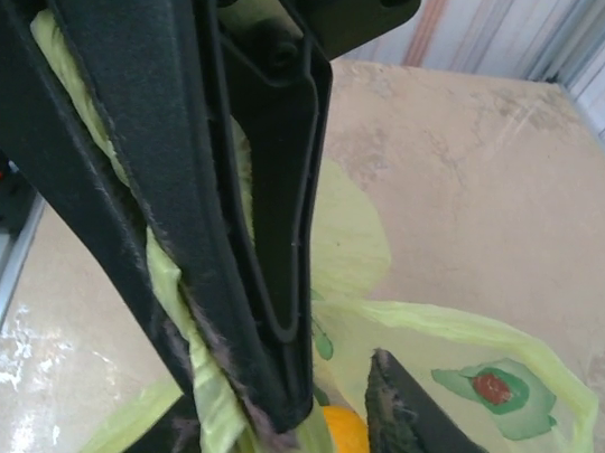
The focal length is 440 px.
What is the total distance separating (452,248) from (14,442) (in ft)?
1.374

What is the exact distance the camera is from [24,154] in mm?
61

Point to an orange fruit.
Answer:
(343,450)

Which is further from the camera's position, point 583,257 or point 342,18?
point 583,257

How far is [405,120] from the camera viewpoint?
59.5cm

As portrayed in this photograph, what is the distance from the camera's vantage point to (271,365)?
0.064 metres

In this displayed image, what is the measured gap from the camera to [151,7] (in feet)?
0.166

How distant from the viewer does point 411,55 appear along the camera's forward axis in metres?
0.746

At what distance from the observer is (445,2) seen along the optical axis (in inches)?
26.65

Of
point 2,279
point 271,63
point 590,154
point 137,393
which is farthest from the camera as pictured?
point 590,154

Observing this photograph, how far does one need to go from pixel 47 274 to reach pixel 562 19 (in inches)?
32.09

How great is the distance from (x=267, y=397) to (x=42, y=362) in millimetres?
347

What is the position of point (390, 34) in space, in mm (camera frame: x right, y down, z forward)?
(143, -313, 712)

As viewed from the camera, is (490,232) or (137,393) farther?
(490,232)

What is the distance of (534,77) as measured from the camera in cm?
78.8

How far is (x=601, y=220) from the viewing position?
543 millimetres

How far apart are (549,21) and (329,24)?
2.576ft

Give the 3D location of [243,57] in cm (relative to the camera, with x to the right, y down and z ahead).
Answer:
(-1.1, -3.2, 8.2)
